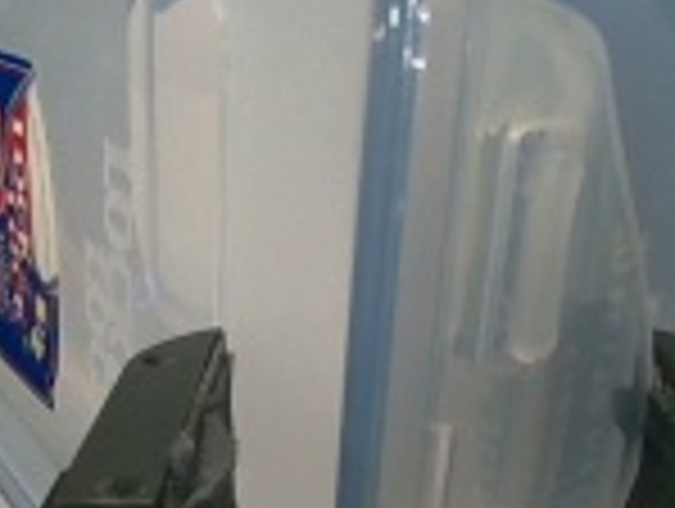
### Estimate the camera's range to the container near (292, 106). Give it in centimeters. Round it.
Approx. 9cm.

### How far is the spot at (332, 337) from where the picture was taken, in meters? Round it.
Approx. 0.09m.

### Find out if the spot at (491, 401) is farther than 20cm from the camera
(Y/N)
N.

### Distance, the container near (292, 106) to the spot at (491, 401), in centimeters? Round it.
Approx. 3cm.

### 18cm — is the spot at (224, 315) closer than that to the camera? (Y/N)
Y.

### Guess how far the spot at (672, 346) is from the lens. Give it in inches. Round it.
Approx. 4in.

